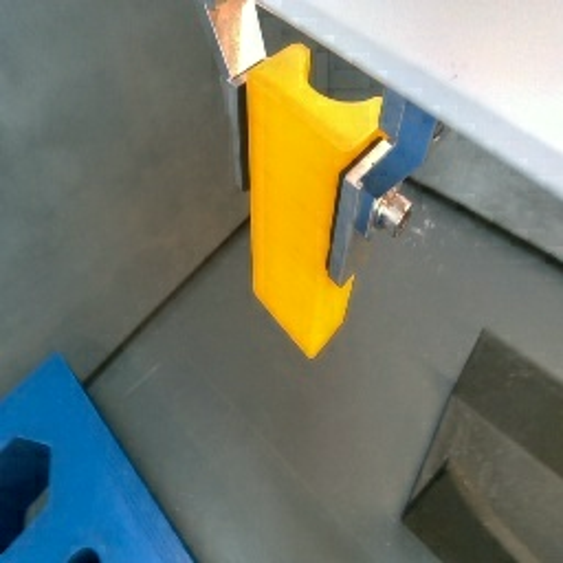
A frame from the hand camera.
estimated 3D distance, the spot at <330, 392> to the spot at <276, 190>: 146 millimeters.
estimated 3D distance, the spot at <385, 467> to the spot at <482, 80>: 204 millimeters.
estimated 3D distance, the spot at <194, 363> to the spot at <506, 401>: 218 millimeters.
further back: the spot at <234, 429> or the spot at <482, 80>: The spot at <234, 429>.
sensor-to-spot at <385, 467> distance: 225 millimeters.
